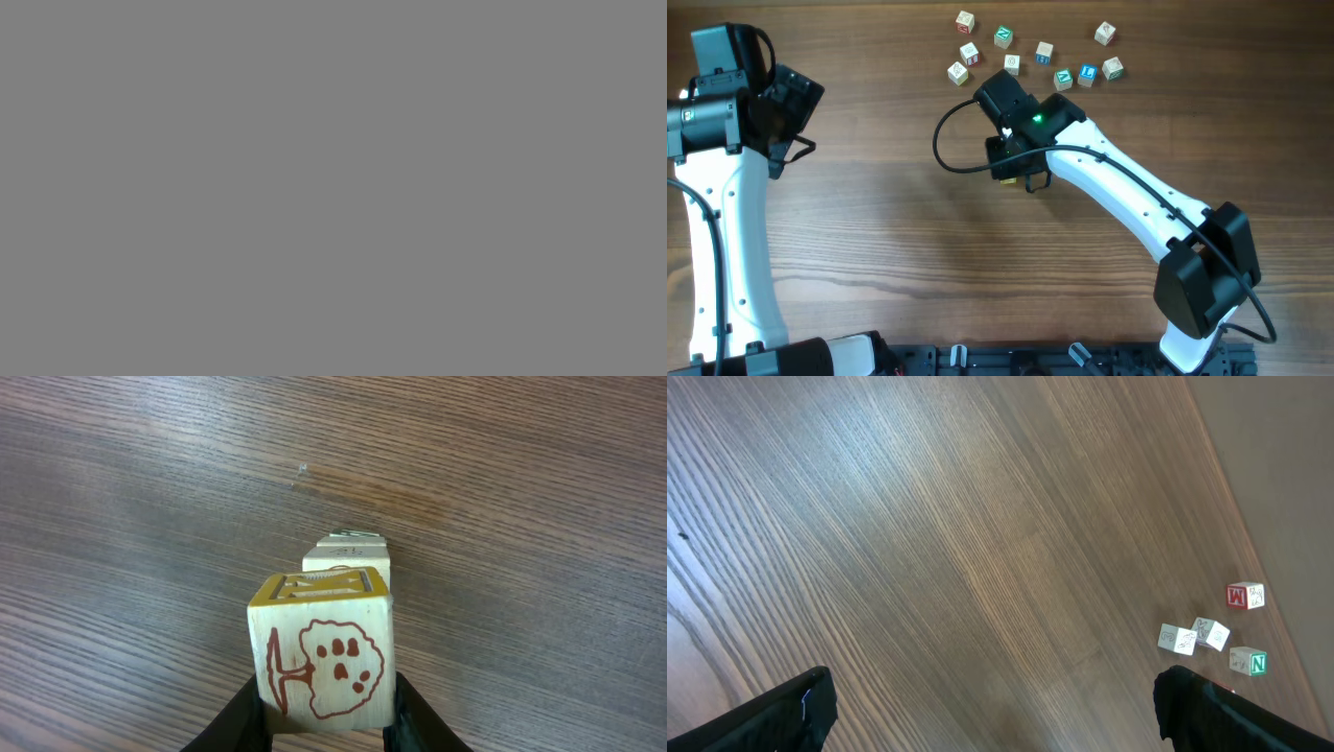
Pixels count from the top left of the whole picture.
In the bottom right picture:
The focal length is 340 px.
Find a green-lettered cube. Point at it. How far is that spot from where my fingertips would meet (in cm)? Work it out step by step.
Where the fingertips would meet: pixel (998, 684), depth ≈ 9.5 cm
Green-lettered cube: pixel (1249, 660), depth ≈ 44.7 cm
Ahead = object depth - fingertip depth = 44.7 - 9.5 = 35.2 cm
Right of the fingertips ≈ 33.1 cm
Down from the fingertips ≈ 9.4 cm
Distance = sqrt(ahead^2 + right^2 + down^2) = sqrt(35.2^2 + 33.1^2 + 9.4^2) = 49.2 cm
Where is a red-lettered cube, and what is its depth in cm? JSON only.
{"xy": [1243, 596], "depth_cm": 44.4}
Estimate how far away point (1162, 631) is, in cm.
43.1
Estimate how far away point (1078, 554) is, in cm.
40.0
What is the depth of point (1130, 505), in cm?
42.2
